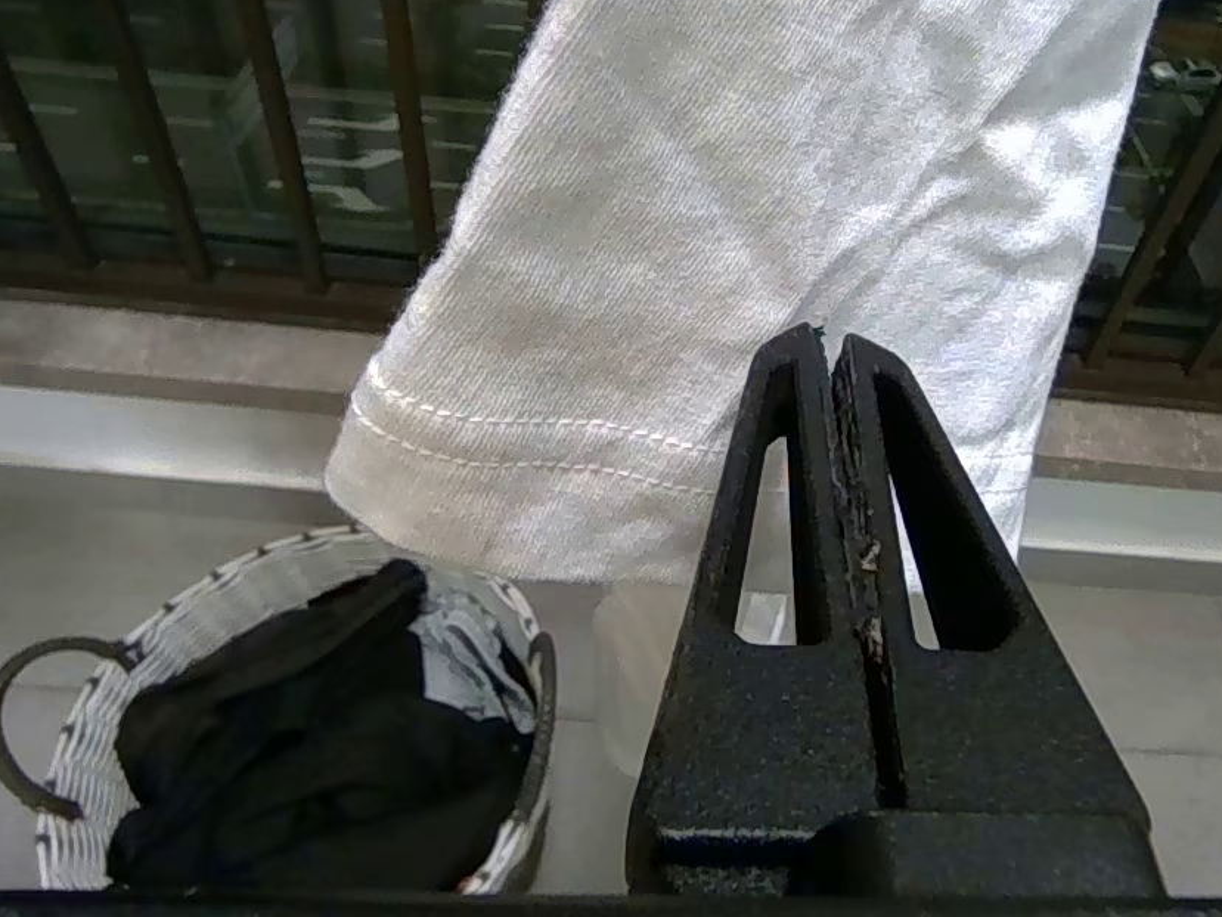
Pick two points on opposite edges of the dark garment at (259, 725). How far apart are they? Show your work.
True span ≈ 29.6 cm
Opposite edges: (121, 725), (508, 725)
Span in the image = 508 − 121 = 387 px
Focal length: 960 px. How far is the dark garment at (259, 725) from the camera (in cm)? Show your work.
Depth = focal length × true span / span in the image = 960 × 29.6 / 387 = 73.4 cm
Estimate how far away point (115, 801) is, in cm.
72.3
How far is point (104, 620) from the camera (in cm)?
109.8
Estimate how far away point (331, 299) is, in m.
1.045
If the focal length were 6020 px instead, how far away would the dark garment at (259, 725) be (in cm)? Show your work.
Depth = focal length × true span / span in the image = 6020 × 29.6 / 387 = 460.4 cm
